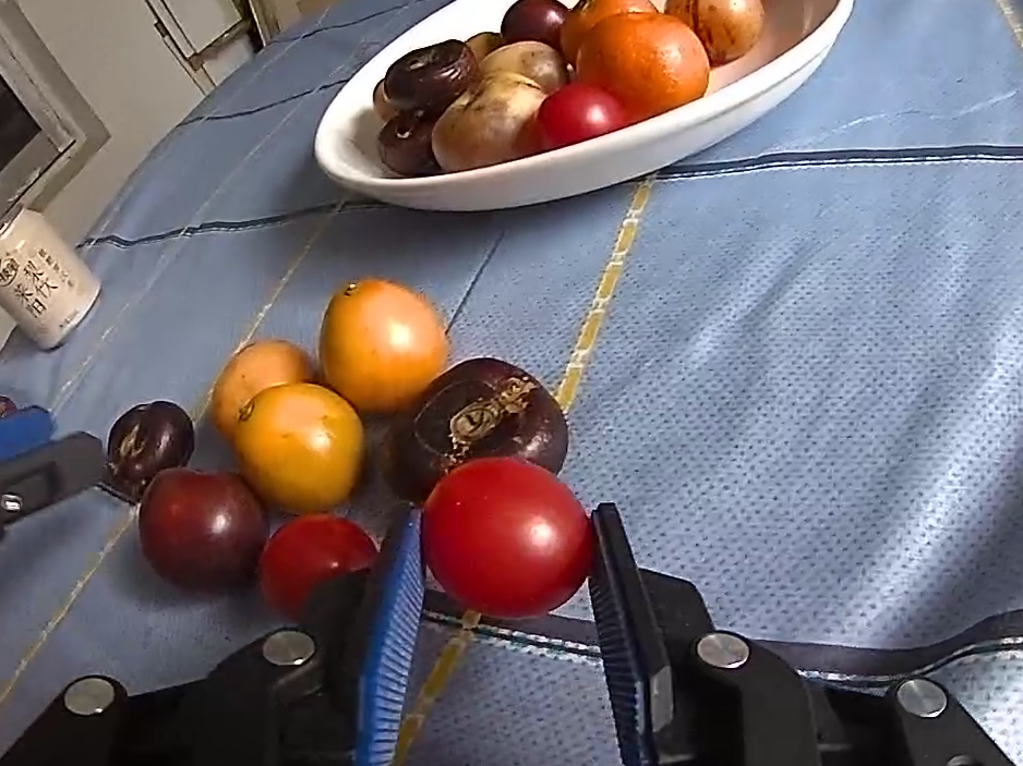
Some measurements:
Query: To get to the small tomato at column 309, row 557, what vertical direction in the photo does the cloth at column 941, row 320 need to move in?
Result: Down
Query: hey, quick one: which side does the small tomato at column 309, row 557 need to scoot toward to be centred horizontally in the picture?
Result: Right
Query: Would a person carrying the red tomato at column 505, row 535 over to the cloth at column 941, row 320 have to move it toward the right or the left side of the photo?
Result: Right
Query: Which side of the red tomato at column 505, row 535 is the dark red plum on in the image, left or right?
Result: Left
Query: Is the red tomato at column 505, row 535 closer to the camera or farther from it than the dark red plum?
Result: Closer
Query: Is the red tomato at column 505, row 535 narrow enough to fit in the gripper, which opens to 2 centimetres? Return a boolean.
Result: False
